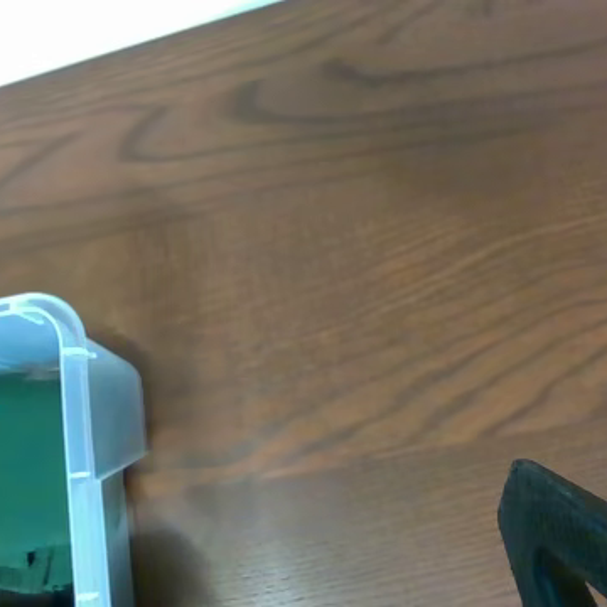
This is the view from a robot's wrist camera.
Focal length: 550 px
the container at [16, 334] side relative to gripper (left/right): left
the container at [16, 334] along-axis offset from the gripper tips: 0.19 m
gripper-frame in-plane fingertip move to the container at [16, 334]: left: 0.12 m, then down: 0.07 m
